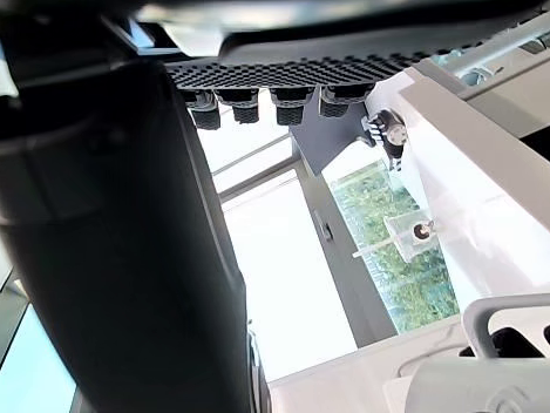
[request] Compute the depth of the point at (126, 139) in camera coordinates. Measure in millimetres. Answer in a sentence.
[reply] The depth of the point at (126, 139) is 49 mm.
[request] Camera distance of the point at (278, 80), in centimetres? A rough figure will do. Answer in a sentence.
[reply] Relative to the camera, the point at (278, 80) sits at a depth of 9 cm.
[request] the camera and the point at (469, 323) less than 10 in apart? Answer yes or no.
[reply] Yes.
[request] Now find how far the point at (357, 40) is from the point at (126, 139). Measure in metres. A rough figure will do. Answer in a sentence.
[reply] The vector from the point at (126, 139) to the point at (357, 40) has a length of 0.04 m.
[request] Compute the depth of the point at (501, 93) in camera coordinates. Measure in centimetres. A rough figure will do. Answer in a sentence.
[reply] The point at (501, 93) has a depth from the camera of 46 cm.
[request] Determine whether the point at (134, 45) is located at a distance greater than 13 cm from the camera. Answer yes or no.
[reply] No.
